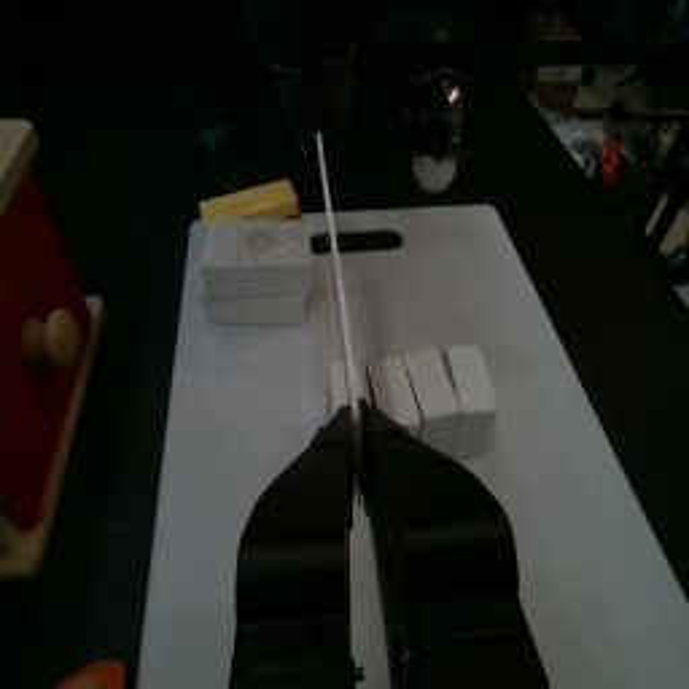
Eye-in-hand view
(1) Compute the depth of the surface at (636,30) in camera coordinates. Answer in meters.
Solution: That's 0.46 m.
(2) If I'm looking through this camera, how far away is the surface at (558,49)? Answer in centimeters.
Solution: It's roughly 46 cm from the lens.
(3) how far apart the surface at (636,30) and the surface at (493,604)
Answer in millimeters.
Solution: Roughly 570 mm in a straight line.
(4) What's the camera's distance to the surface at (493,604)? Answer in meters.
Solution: 0.07 m, roughly.
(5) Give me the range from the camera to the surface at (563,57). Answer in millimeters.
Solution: Depth: 463 mm.
